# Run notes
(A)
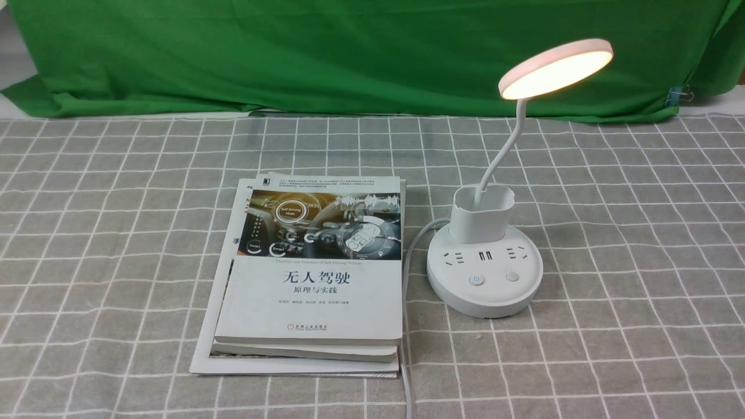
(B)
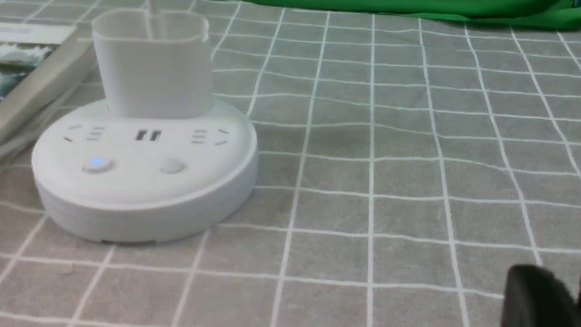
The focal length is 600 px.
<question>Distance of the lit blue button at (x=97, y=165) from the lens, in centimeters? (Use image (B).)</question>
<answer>about 35.2 cm</answer>
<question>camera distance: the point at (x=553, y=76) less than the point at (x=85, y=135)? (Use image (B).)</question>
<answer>nope</answer>
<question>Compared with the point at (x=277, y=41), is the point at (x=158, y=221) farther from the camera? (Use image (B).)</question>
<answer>nope</answer>
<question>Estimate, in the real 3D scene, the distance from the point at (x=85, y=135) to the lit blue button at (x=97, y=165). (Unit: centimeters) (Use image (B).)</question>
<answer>about 4.0 cm</answer>
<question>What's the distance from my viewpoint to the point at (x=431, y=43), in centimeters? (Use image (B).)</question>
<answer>about 58.8 cm</answer>
